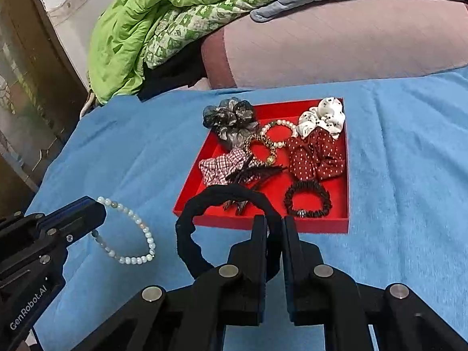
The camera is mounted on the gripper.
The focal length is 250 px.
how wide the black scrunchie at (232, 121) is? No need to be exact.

3 inches

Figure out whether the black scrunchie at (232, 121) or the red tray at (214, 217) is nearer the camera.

The red tray

